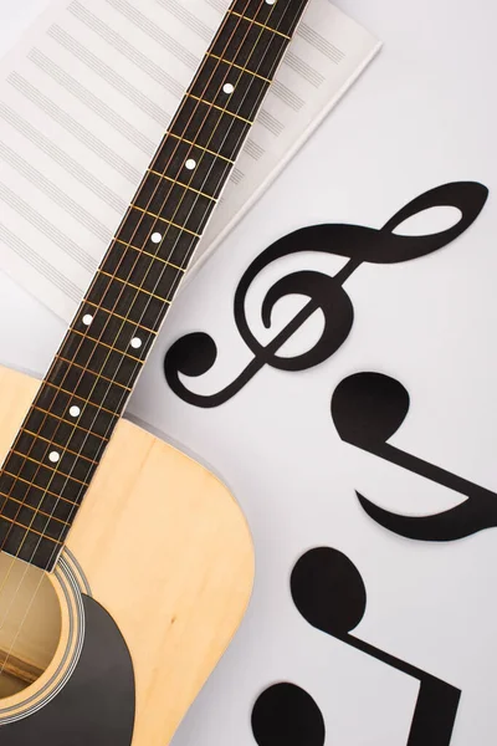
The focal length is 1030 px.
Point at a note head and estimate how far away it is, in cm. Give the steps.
Position in the image: (369, 409)
Edge pixels: (342, 439), (395, 379)
Apparent size = sqrt((395 - 342)^2 + (439 - 379)^2) = 80 px
Physical size ≈ 5.5 cm
Depth = focal length * physical size / apparent size = 1030 * 5.5 / 80 = 70.8 cm
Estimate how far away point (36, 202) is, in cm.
70.2
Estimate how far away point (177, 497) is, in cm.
64.0
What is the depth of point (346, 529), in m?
0.708
